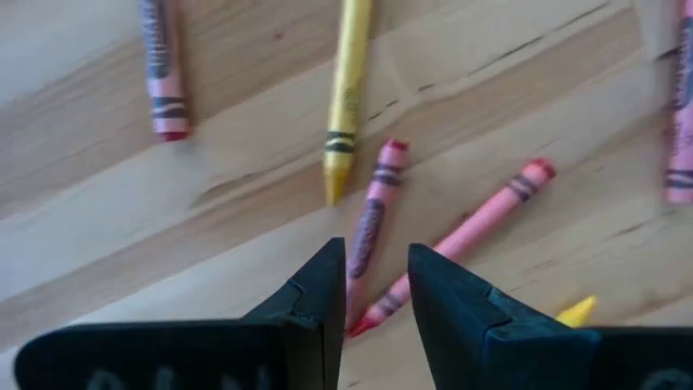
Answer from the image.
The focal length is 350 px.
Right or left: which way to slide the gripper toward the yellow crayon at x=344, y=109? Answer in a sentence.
Relative to the end effector, the yellow crayon at x=344, y=109 falls on the left.
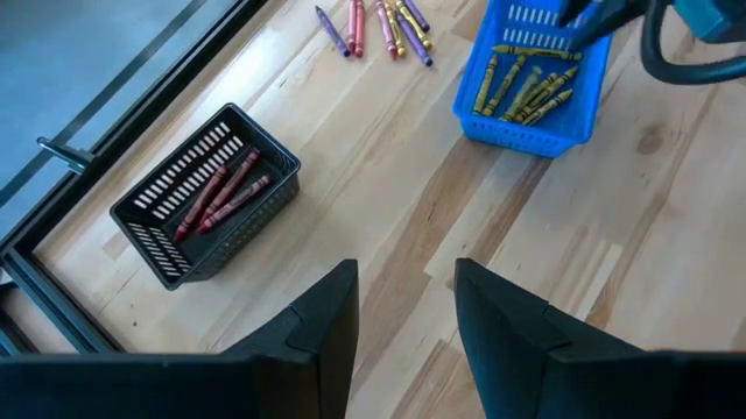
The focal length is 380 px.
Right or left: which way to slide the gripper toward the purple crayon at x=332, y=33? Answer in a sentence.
Relative to the end effector, the purple crayon at x=332, y=33 falls on the left.
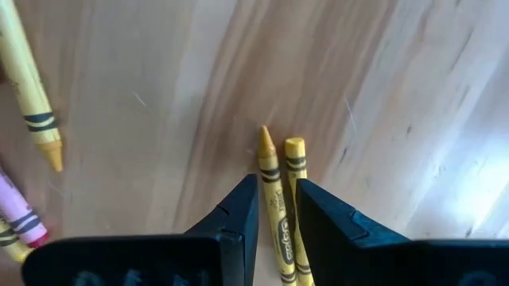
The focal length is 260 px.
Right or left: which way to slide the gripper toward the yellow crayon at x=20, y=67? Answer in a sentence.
Relative to the end effector, the yellow crayon at x=20, y=67 falls on the left.
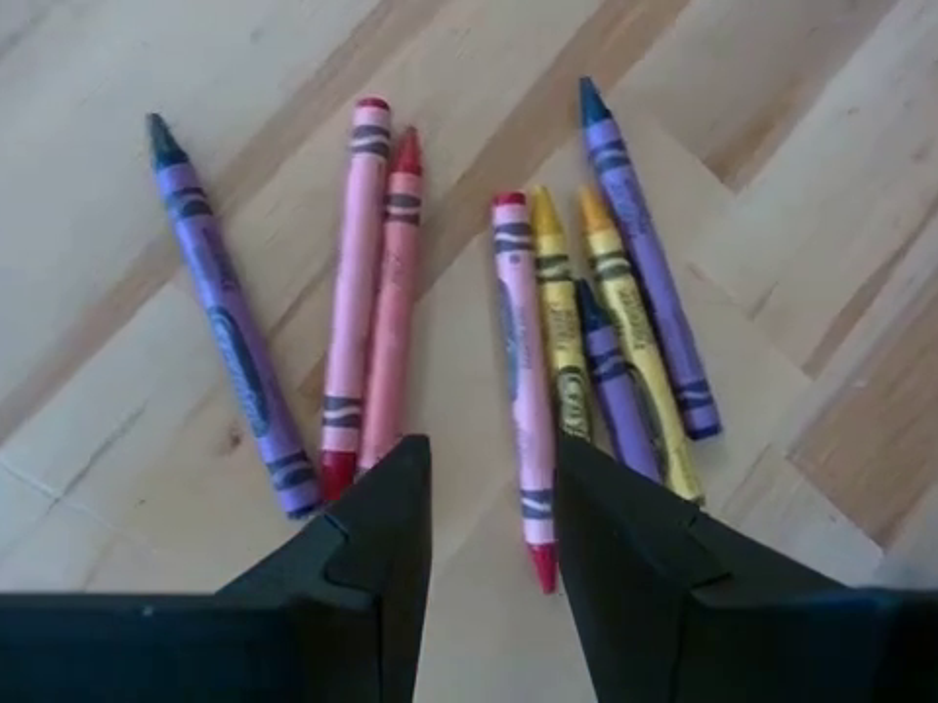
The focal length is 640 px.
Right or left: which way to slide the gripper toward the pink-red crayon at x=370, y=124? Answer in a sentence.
Relative to the end effector, the pink-red crayon at x=370, y=124 falls on the left.
